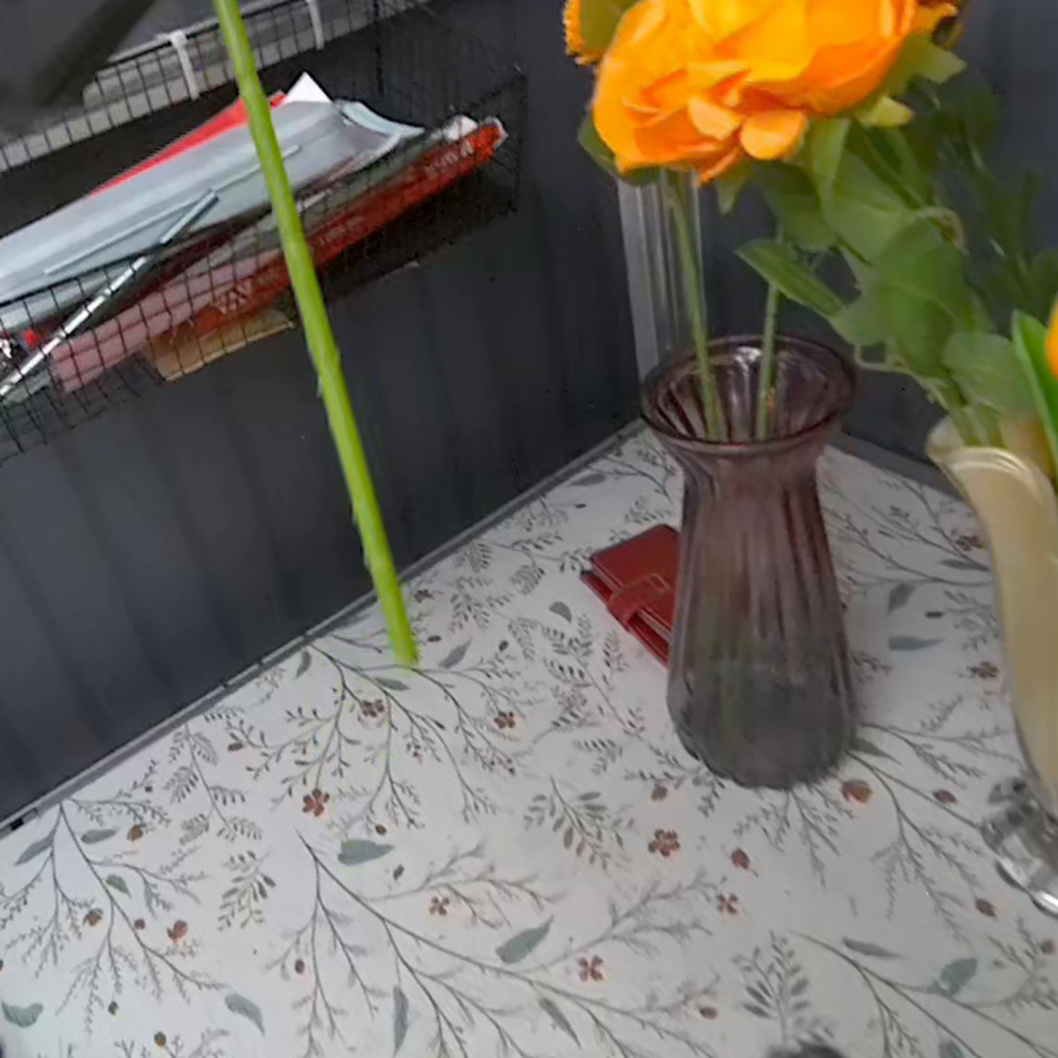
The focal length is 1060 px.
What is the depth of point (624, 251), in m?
0.893
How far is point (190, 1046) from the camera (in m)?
0.544
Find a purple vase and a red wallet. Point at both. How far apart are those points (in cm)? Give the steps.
Purple vase: pixel (757, 635), depth ≈ 52.5 cm
Red wallet: pixel (630, 575), depth ≈ 72.0 cm
Offset across the image ≈ 2.3 cm
Depth offset = 72.0 − 52.5 = 19.5 cm
Total distance = √(offset across the image² + depth offset²) = √(2.3² + 19.5²) = 19.6 cm
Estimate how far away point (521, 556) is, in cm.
79.7
